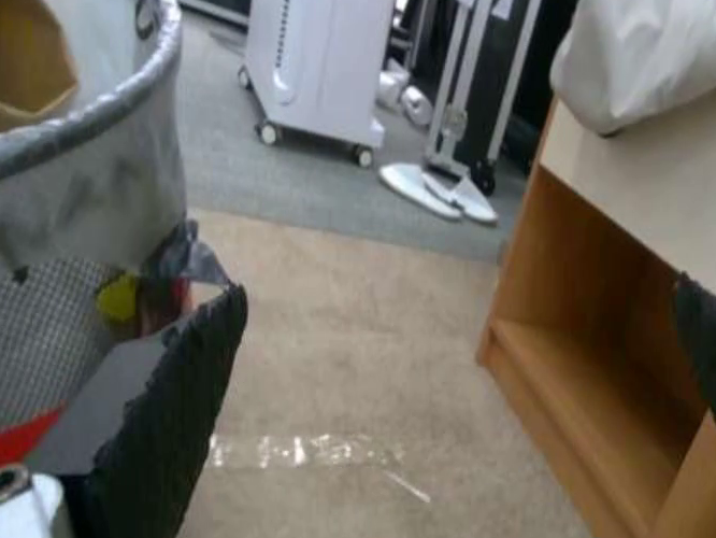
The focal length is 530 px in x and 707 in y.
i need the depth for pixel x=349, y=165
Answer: ~1.546 meters
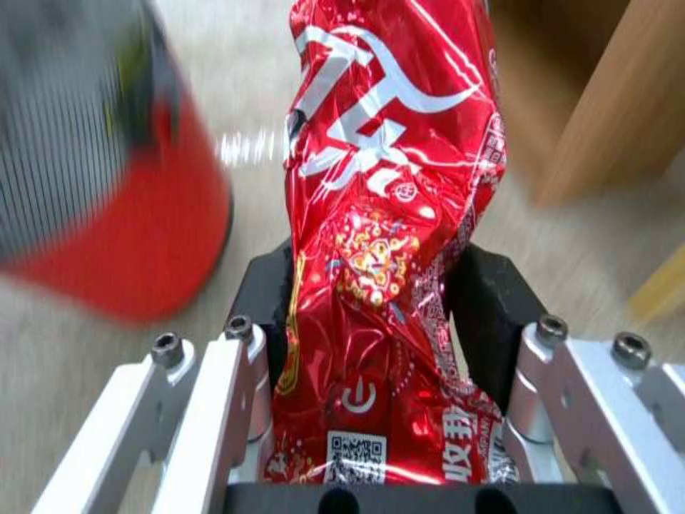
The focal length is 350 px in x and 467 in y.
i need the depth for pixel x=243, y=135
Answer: ~0.597 meters
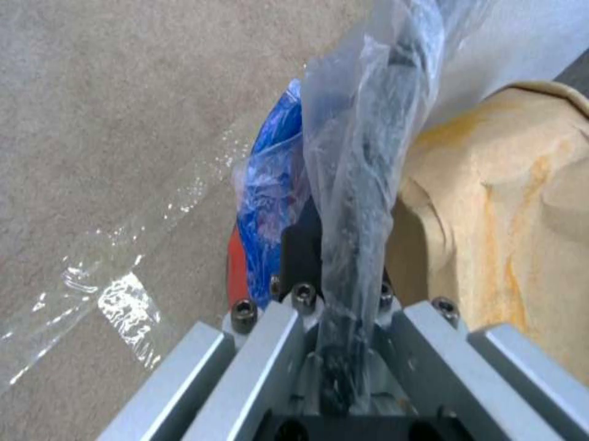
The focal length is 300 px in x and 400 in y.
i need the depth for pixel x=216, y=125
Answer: ~0.446 meters
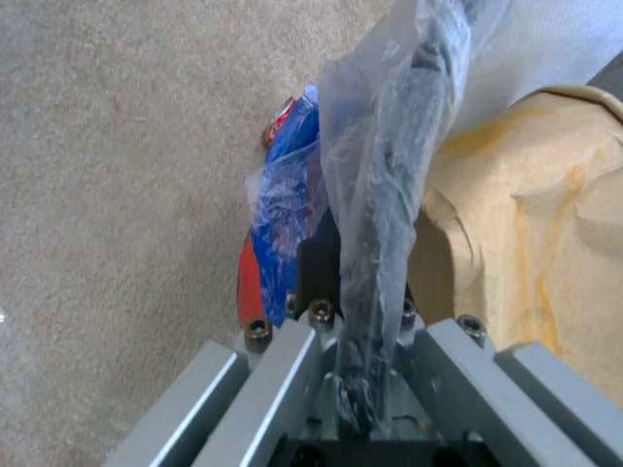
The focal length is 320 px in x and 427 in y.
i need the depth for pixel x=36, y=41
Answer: ~0.276 meters
